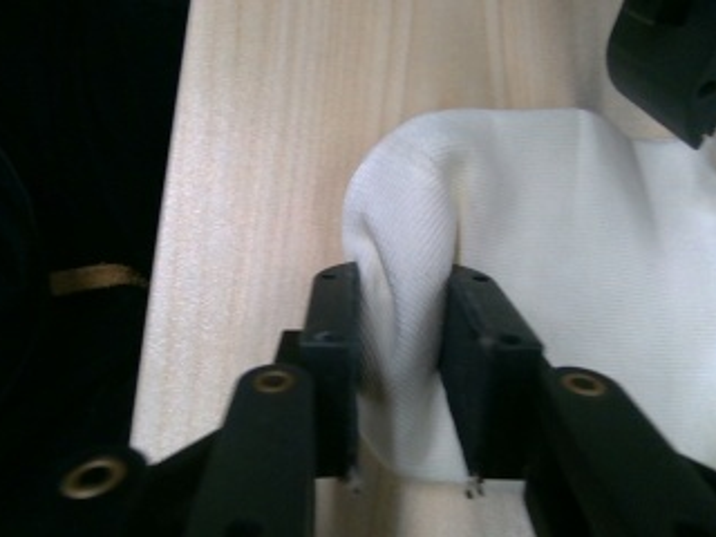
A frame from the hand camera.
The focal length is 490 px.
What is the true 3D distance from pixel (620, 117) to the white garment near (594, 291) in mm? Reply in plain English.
A string stretched from pixel (620, 117) to the white garment near (594, 291) would measure 50 millimeters.
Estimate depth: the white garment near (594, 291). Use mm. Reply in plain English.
Relative to the camera, the white garment near (594, 291) sits at a depth of 121 millimeters.
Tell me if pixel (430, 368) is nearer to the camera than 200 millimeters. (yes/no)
yes
